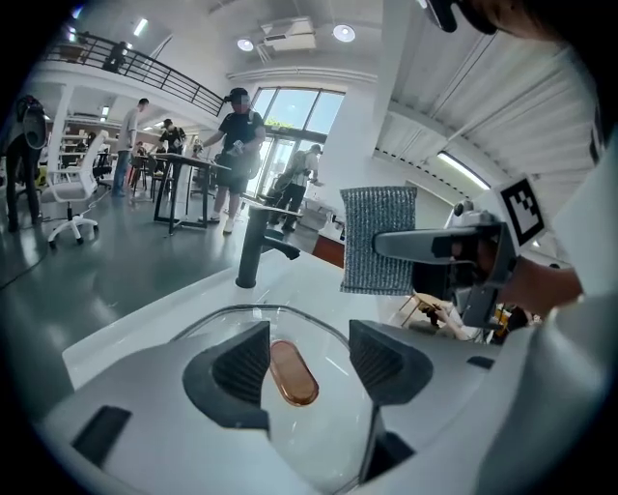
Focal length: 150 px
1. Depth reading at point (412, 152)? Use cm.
238 centimeters.
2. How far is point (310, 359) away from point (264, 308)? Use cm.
13 centimeters.
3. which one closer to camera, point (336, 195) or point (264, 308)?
Point (264, 308).
